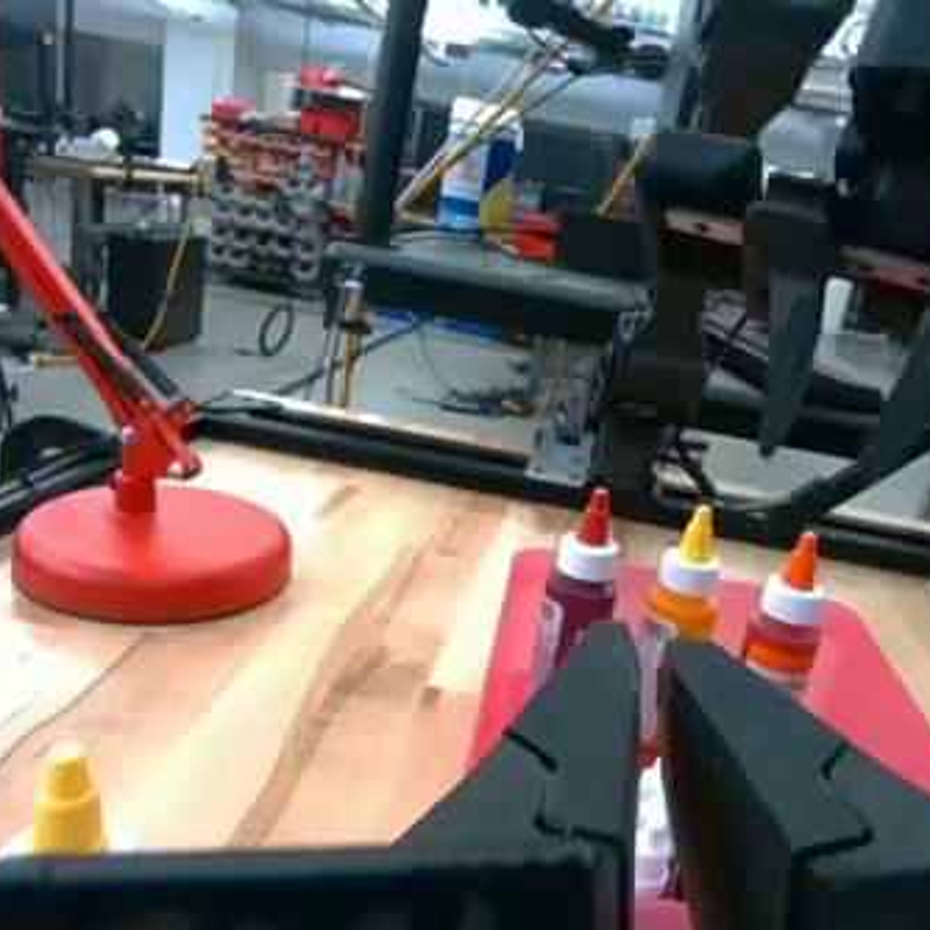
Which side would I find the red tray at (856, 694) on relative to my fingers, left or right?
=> Right, judging by the image.
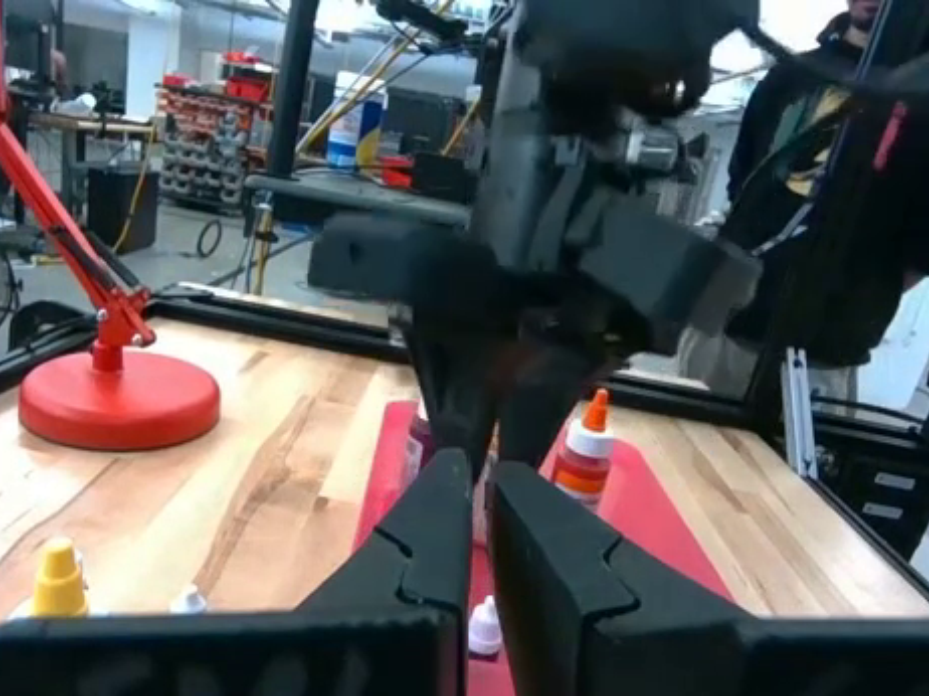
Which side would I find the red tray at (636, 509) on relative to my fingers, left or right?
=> Right, judging by the image.
